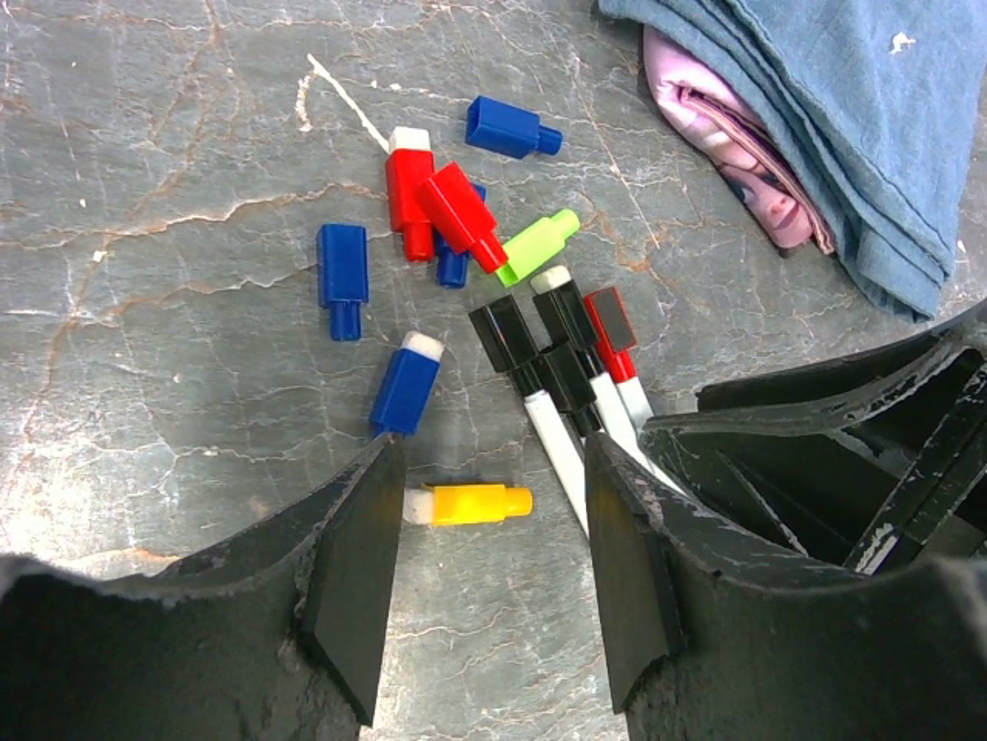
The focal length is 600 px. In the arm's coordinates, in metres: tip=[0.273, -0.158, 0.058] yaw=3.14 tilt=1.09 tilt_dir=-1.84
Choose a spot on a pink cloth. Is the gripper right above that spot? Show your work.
Pink cloth: at (694, 99)
Where the gripper would land: (428, 450)
Offset right in the image ≈ 0.103 m
Offset up in the image ≈ 0.137 m
Image right, in the arm's axes = (cos(yaw), sin(yaw)) = (cos(3.14), sin(3.14)) = (-1.000, 0.002)
Image up, in the arm's axes = (-sin(yaw), cos(yaw)) = (-0.002, -1.000)
Move = offset right × image right + offset up × image up = 0.103 × (-1.000, 0.002) + 0.137 × (-0.002, -1.000) = (-0.103, -0.137) m
Target = tip + move = (0.273, -0.158) + (-0.103, -0.137) = (0.170, -0.295) m
Distance to move = √((-0.103)² + (-0.137)²) = 0.171 m
Lined up (within 0.02 m)? 0.171 ≥ 0.02, so no
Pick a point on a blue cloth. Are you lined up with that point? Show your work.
Blue cloth: at (872, 124)
Where the gripper would land: (428, 450)
Offset right in the image ≈ 0.176 m
Offset up in the image ≈ 0.132 m
Image right, in the arm's axes = (cos(yaw), sin(yaw)) = (cos(3.14), sin(3.14)) = (-1.000, 0.002)
Image up, in the arm's axes = (-sin(yaw), cos(yaw)) = (-0.002, -1.000)
Move = offset right × image right + offset up × image up = 0.176 × (-1.000, 0.002) + 0.132 × (-0.002, -1.000) = (-0.176, -0.132) m
Target = tip + move = (0.273, -0.158) + (-0.176, -0.132) = (0.097, -0.290) m
Distance to move = √((-0.176)² + (-0.132)²) = 0.220 m
Lined up (within 0.02 m)? 0.220 ≥ 0.02, so no
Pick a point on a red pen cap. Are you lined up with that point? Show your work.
Red pen cap: at (605, 307)
Where the gripper would land: (428, 450)
Offset right in the image ≈ 0.060 m
Offset up in the image ≈ 0.049 m
Image right, in the arm's axes = (cos(yaw), sin(yaw)) = (cos(3.14), sin(3.14)) = (-1.000, 0.002)
Image up, in the arm's axes = (-sin(yaw), cos(yaw)) = (-0.002, -1.000)
Move = offset right × image right + offset up × image up = 0.060 × (-1.000, 0.002) + 0.049 × (-0.002, -1.000) = (-0.060, -0.049) m
Target = tip + move = (0.273, -0.158) + (-0.060, -0.049) = (0.213, -0.207) m
Distance to move = √((-0.060)² + (-0.049)²) = 0.077 m
Lined up (within 0.02 m)? 0.077 ≥ 0.02, so no
